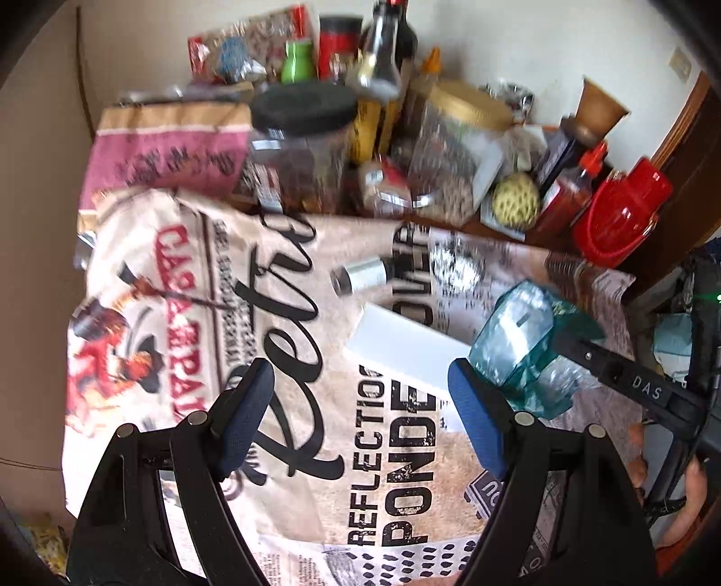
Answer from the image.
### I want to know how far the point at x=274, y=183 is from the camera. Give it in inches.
8.8 in.

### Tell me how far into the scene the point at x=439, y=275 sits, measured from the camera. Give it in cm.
26.2 cm.

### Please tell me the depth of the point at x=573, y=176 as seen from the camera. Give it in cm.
26.4 cm.

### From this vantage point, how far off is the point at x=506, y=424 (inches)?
2.6 in.

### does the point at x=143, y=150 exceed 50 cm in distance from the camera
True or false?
False.

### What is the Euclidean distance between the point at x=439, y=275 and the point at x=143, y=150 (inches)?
15.1 in.

